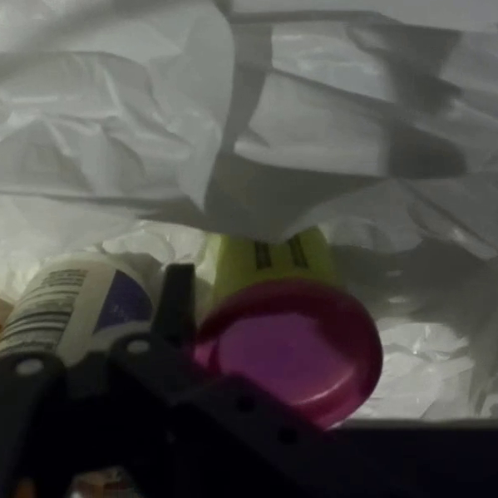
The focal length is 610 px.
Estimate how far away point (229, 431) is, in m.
0.085
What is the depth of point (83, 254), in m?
0.206
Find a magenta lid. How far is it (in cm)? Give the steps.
Position in the image: (289, 337)
Edge pixels: (220, 304), (377, 381)
Size in pixels = √((377 - 220)² + (381 - 304)²) = 175 px
Real size ≈ 4.6 cm
Distance from the camera = focal length × real size / size in pixels = 610 × 4.6 / 175 = 16.0 cm
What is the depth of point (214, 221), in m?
0.157
